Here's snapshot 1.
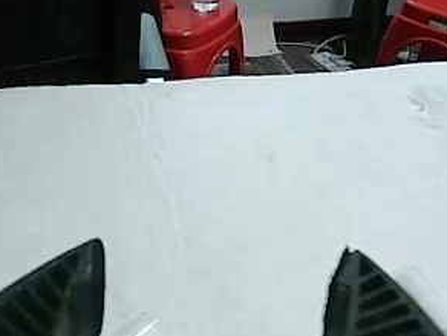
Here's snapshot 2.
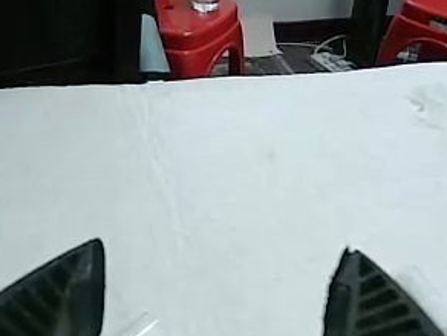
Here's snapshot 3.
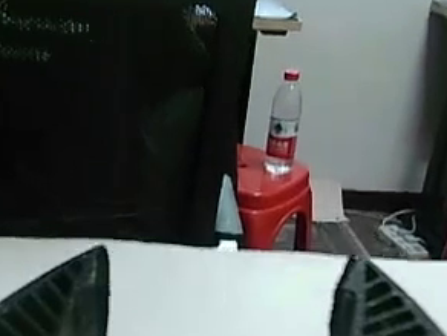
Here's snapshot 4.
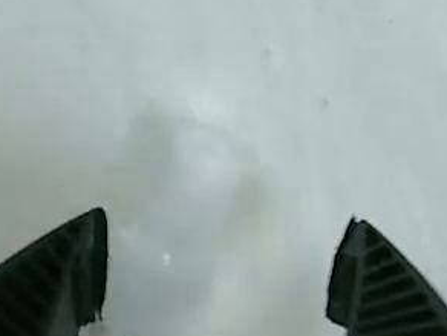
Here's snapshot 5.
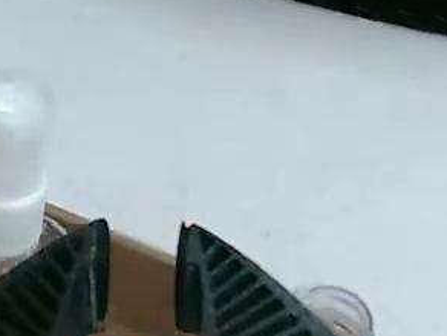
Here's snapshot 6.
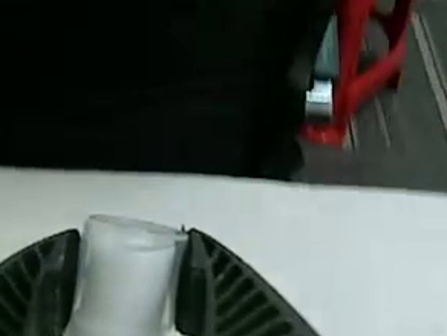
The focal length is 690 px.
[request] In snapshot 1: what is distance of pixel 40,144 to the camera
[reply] approx. 465 mm
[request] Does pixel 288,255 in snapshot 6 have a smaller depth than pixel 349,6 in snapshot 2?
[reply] yes
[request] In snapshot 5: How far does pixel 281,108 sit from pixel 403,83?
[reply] approx. 89 mm
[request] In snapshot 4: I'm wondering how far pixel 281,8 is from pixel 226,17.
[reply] approx. 12 mm
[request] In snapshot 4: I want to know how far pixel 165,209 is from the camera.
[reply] approx. 158 mm
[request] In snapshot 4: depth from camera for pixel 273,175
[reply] approx. 156 mm
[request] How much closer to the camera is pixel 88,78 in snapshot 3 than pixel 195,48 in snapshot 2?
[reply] 772 mm
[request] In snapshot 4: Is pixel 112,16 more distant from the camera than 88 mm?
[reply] yes
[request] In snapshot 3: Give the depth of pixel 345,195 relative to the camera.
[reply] approx. 2307 mm
